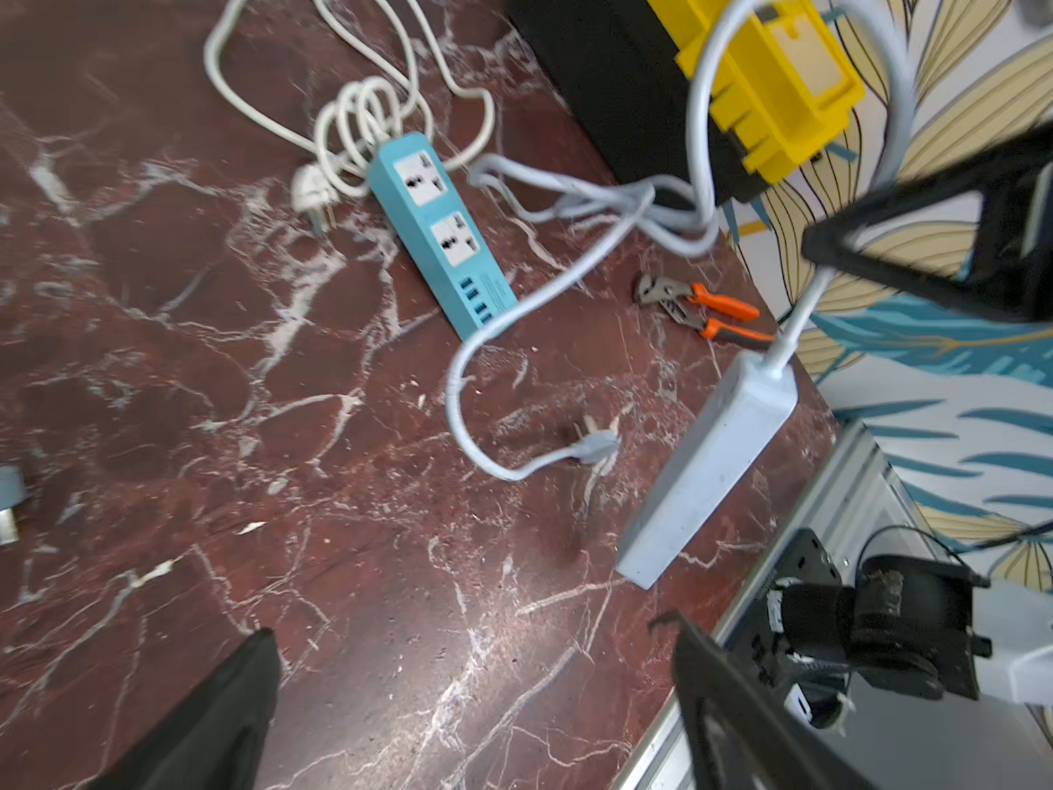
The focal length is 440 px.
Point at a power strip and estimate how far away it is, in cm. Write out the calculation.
Location: (412, 187)
Endpoints: (408, 252), (470, 215)
Apparent span = √((470 − 408)² + (252 − 215)²) = 72 px
Physical span ≈ 5.8 cm
Distance from the camera = focal length × physical span / apparent span = 440 × 5.8 / 72 = 35.4 cm
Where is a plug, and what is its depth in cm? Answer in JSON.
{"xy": [316, 195], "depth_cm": 32.9}
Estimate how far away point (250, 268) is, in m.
0.33
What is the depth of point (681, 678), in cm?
9.6
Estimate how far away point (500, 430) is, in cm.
37.7
